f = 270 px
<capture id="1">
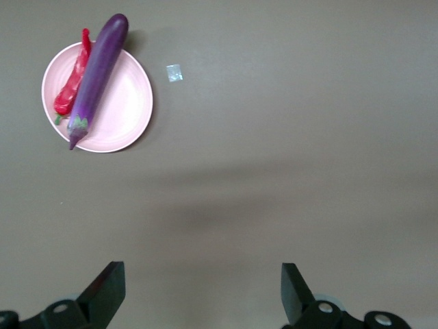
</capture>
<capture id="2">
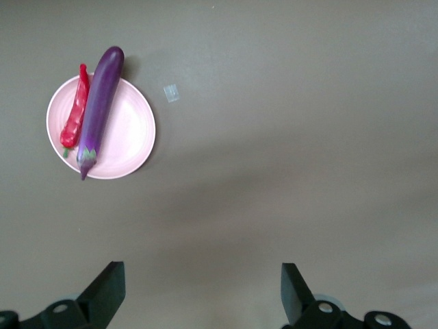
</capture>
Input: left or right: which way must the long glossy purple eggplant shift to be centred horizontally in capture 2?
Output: Right.
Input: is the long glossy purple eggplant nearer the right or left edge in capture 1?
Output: Left.
